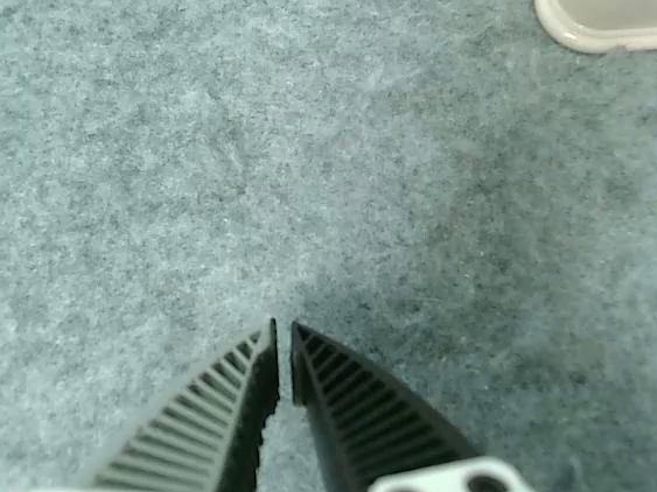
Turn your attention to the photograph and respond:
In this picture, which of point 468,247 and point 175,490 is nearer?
point 175,490

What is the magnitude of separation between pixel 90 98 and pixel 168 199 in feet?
0.14

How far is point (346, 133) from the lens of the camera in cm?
15.7

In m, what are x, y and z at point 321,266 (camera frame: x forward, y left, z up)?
(0.148, 0.002, -0.006)

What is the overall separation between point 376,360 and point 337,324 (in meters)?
0.01

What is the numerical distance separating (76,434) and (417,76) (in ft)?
0.46

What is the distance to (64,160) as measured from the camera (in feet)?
0.53

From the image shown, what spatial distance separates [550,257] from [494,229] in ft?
0.06

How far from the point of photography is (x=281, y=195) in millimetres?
154

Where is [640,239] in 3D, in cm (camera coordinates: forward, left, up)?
(14.4, -8.5, 0.2)

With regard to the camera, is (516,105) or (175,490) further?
(516,105)

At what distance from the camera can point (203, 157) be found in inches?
6.21

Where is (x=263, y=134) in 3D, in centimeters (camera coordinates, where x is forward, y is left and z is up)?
(15.8, 2.0, 3.3)

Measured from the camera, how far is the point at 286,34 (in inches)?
6.51

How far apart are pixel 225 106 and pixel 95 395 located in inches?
3.58

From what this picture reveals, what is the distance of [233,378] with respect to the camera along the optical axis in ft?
0.34

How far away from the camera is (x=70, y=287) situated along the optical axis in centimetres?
15.2

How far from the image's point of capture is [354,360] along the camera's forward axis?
0.11 metres

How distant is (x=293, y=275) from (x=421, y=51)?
0.08m

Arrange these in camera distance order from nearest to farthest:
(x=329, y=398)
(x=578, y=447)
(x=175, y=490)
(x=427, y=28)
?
1. (x=175, y=490)
2. (x=329, y=398)
3. (x=578, y=447)
4. (x=427, y=28)

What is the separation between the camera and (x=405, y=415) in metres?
0.09

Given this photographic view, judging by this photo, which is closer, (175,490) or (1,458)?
(175,490)

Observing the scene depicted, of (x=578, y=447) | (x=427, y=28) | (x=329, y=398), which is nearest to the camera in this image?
(x=329, y=398)
